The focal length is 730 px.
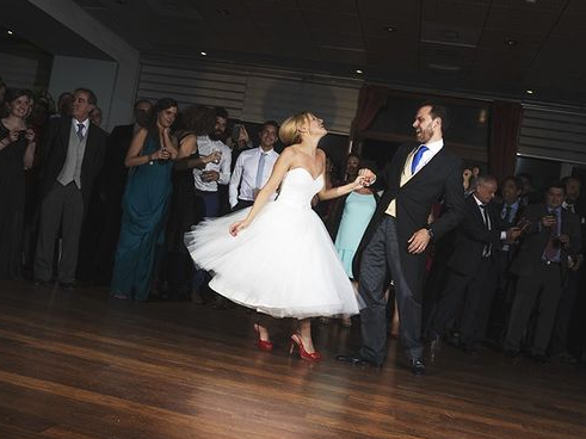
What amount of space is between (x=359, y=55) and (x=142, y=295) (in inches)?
199

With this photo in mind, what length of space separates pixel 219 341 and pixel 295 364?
0.55 metres

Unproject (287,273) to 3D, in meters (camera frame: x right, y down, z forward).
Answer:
(-0.03, 0.28, 3.76)

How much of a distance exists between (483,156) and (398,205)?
22.6 ft

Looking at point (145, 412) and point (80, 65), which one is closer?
point (145, 412)

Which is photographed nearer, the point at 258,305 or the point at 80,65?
the point at 258,305

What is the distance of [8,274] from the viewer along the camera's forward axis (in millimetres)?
5373

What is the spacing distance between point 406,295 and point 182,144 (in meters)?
2.44

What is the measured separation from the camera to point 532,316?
689cm

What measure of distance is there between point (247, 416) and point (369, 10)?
5877mm

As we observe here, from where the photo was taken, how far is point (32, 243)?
19.8ft

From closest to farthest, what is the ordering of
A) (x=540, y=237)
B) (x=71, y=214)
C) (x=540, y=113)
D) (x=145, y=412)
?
(x=145, y=412) < (x=71, y=214) < (x=540, y=237) < (x=540, y=113)

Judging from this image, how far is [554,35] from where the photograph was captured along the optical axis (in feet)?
24.3

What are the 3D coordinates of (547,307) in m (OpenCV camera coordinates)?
(2.23, 0.77, 6.47)

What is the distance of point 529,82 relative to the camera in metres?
9.37

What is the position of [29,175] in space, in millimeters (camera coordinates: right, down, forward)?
(-2183, -361, 6000)

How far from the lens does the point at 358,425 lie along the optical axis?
260 centimetres

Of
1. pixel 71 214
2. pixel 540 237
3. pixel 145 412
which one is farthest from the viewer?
pixel 540 237

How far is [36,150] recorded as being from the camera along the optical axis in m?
5.81

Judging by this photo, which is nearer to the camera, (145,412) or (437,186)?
(145,412)

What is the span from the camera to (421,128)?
4043 mm

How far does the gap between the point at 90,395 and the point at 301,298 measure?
5.15 ft

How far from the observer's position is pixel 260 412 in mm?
2501
